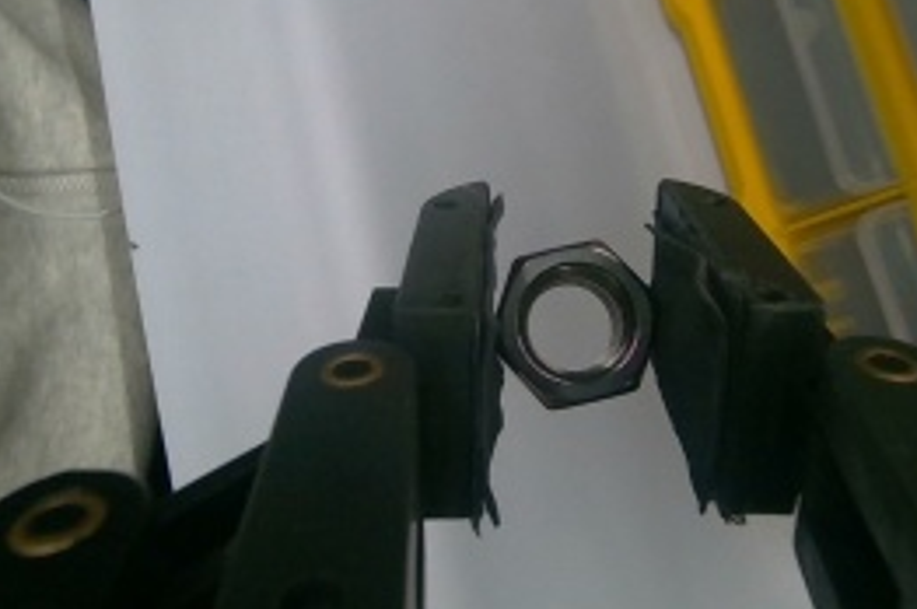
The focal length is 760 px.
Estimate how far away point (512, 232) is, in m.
0.322
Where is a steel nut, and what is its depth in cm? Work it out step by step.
Pixel: (537, 267)
Edge pixels: (560, 251), (590, 402)
Apparent span = √((590 − 560)² + (402 − 251)²) = 154 px
True span ≈ 1.8 cm
Depth = focal length × true span ÷ apparent span = 760 × 1.8 ÷ 154 = 8.9 cm
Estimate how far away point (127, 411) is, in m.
0.323
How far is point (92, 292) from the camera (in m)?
0.323
